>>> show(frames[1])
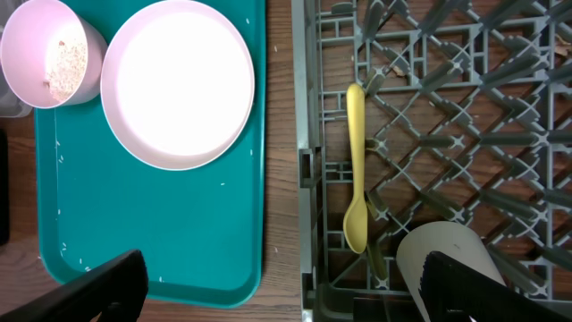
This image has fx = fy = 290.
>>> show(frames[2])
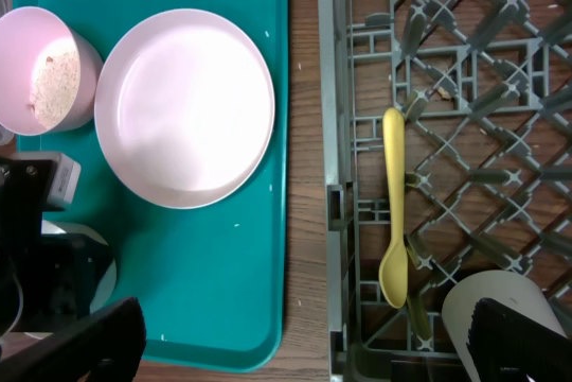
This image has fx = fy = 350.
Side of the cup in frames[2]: left.
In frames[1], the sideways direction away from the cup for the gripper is right.
